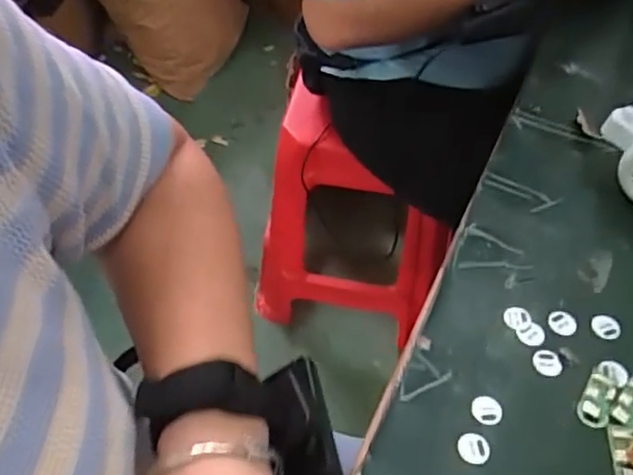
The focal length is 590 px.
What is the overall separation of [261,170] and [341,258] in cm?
37.8

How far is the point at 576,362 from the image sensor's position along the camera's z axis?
1.232 ft

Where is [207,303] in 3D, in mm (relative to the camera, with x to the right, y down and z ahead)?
(-66, 40, 348)

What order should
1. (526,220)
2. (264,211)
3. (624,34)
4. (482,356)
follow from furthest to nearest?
(264,211) > (624,34) > (526,220) > (482,356)

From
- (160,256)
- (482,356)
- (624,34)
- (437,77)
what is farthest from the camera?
(437,77)

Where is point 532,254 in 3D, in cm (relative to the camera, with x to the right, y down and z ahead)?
(15.4, 1.2, 42.7)

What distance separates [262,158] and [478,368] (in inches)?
48.36

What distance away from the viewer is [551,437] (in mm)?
343

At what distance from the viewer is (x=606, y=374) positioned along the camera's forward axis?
1.208 feet

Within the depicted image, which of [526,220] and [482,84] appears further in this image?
[482,84]

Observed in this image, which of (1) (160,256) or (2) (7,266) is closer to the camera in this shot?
(2) (7,266)

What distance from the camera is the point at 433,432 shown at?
340 mm

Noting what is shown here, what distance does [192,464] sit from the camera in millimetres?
229

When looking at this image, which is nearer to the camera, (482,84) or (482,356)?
(482,356)

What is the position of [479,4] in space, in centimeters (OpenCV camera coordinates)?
(16.7, -23.9, 61.6)

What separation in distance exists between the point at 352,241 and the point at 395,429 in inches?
37.10

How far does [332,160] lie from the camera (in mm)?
914

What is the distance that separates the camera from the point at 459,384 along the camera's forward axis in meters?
0.361

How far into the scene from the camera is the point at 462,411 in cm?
34.9

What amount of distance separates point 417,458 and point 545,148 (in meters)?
0.297

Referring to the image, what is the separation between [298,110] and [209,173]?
631mm

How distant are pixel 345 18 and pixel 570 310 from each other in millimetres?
367

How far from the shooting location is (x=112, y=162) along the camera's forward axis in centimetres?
27.5
